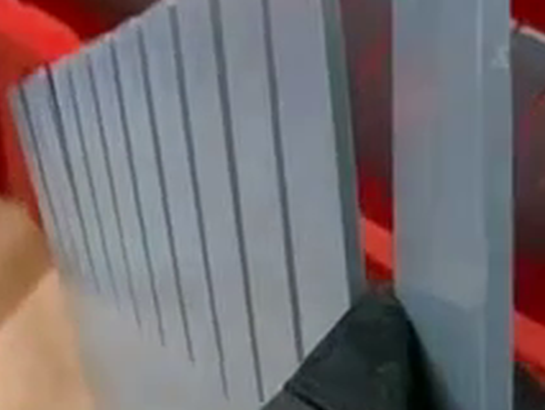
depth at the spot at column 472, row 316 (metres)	0.076
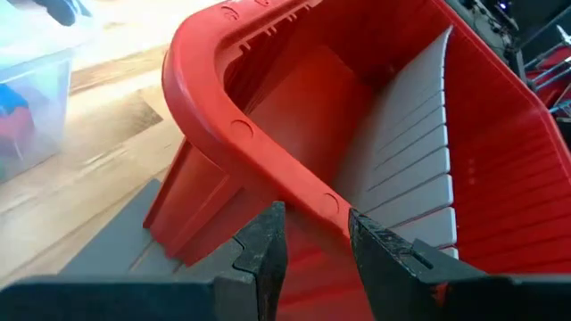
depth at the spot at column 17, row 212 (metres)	0.225
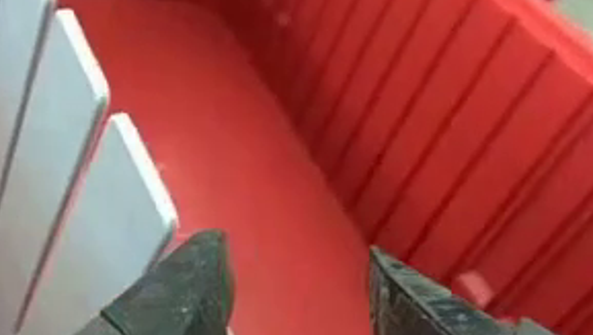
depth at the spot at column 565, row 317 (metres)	0.269
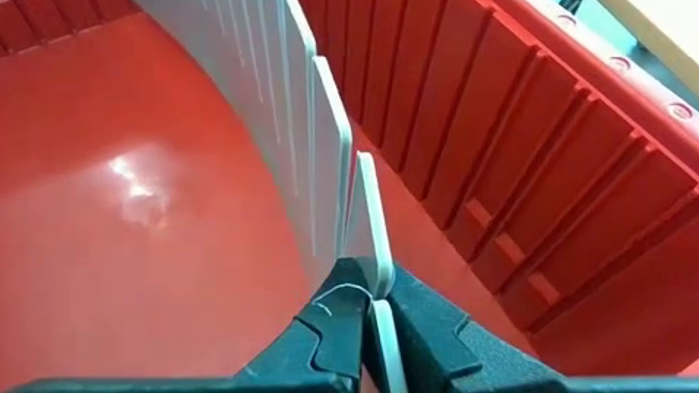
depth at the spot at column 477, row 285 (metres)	0.290
